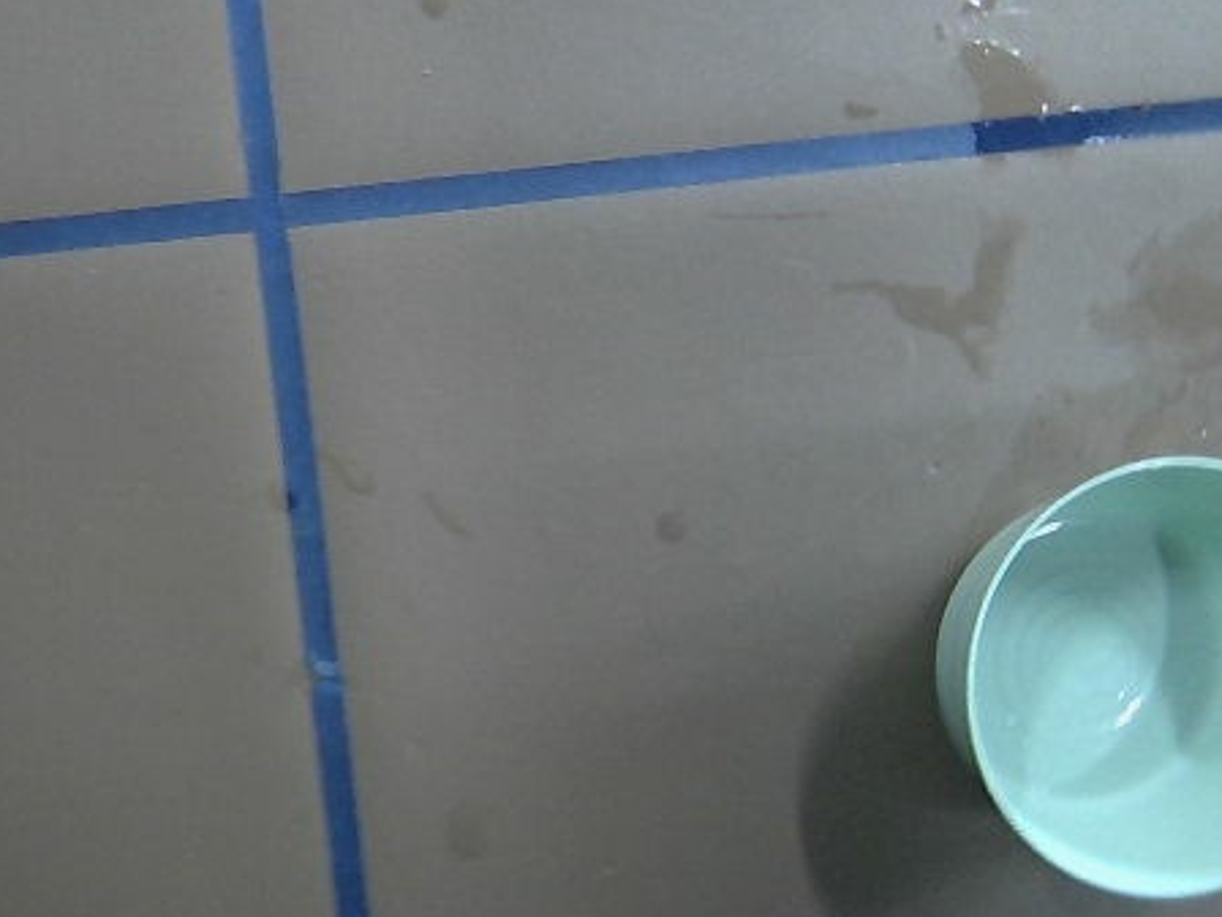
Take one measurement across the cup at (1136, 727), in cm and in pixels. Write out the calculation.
Actual size ≈ 12.2 cm
Edge pixels: (1136, 463), (1136, 893)
Size in pixels = 893 - 463 = 430 px
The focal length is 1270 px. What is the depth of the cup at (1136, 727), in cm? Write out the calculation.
Distance from the camera = focal length * actual size / size in pixels = 1270 * 12.2 / 430 = 36.0 cm
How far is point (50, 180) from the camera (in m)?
0.359
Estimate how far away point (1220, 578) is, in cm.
37.8
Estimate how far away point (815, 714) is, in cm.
38.1
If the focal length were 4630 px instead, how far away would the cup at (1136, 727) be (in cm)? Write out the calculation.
Distance from the camera = focal length * actual size / size in pixels = 4630 * 12.2 / 430 = 131.4 cm
